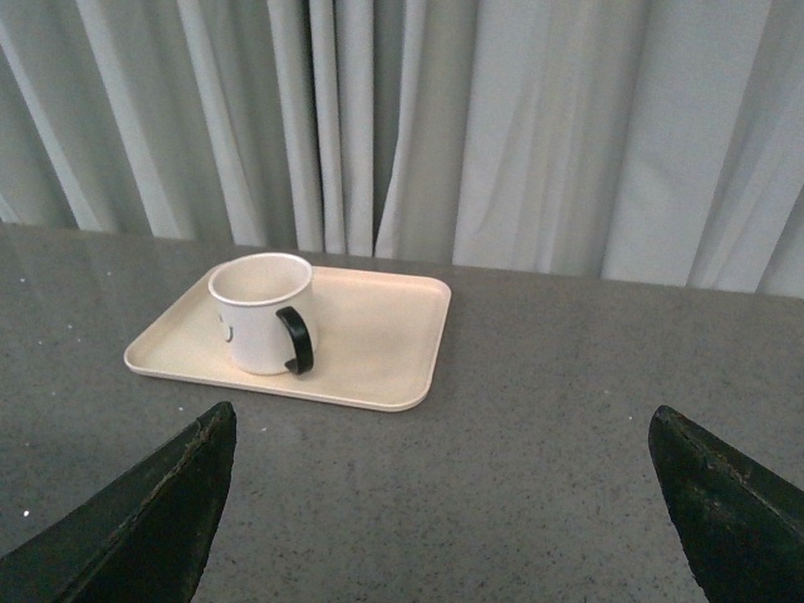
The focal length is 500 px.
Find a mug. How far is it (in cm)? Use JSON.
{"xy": [260, 289], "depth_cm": 50.4}
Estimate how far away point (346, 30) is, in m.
0.53
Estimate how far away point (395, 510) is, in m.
0.36
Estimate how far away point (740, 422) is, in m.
0.43
